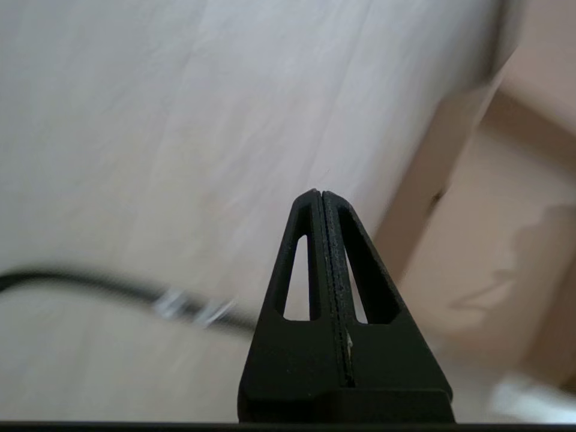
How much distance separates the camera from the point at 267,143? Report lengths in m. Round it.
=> It's 0.54 m away.
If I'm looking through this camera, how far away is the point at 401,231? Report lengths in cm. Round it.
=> That's 51 cm.
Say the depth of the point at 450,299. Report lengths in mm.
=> Its depth is about 593 mm.
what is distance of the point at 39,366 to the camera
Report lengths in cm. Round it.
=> Approximately 54 cm.
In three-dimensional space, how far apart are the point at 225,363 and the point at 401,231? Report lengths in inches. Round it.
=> They're about 12 in apart.
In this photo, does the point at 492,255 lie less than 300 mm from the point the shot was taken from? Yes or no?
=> no
